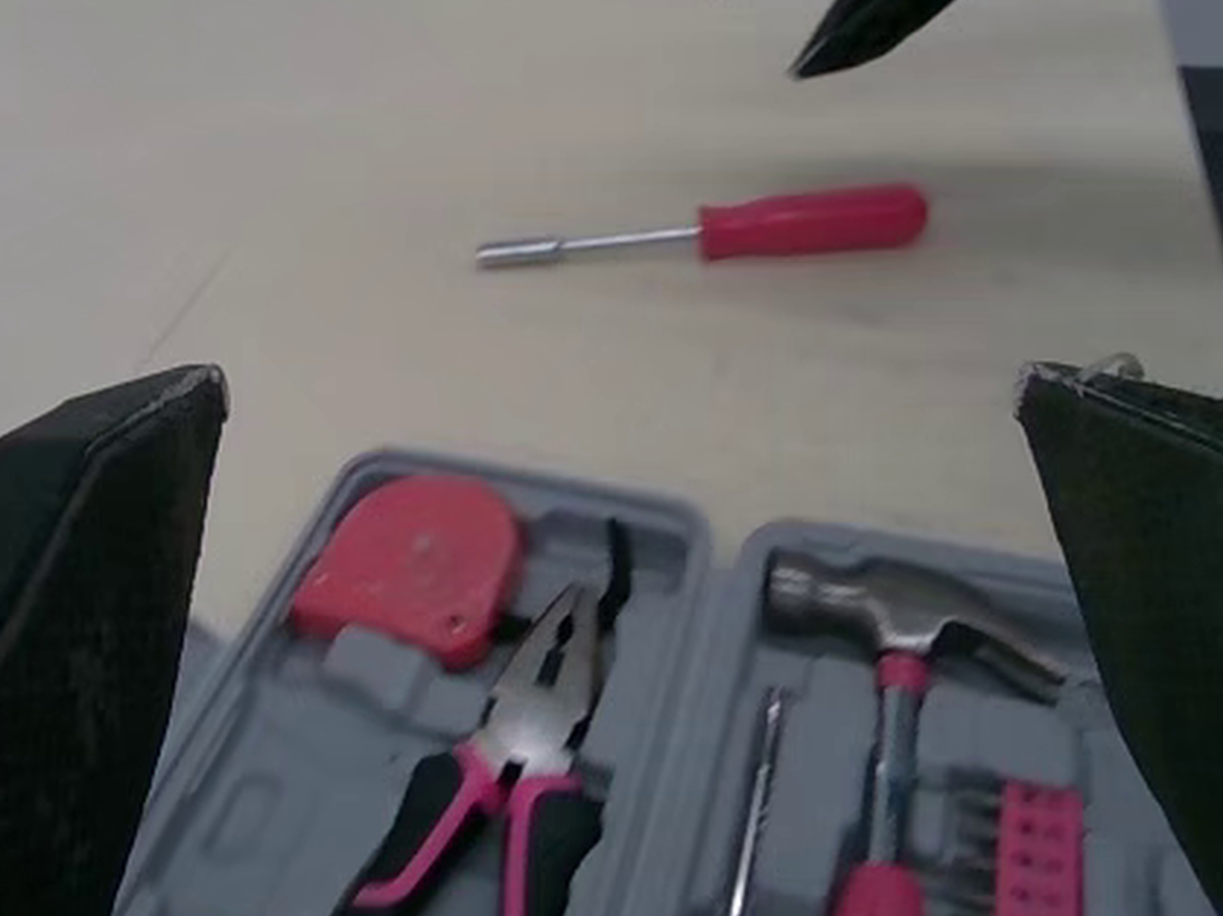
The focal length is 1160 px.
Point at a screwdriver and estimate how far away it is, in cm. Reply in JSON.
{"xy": [856, 217], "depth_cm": 41.9}
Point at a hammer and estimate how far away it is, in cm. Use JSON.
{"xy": [909, 611], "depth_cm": 29.3}
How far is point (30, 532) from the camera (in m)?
0.066
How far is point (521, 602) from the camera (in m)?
0.324
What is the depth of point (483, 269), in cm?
45.4
